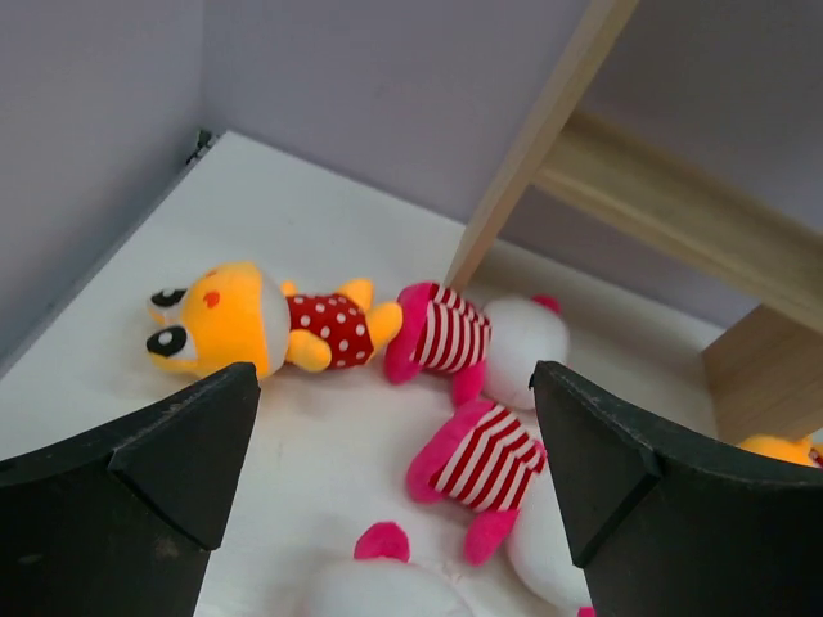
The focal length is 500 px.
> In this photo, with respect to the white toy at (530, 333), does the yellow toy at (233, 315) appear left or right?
left
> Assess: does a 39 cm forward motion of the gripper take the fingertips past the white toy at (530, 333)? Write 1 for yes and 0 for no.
1
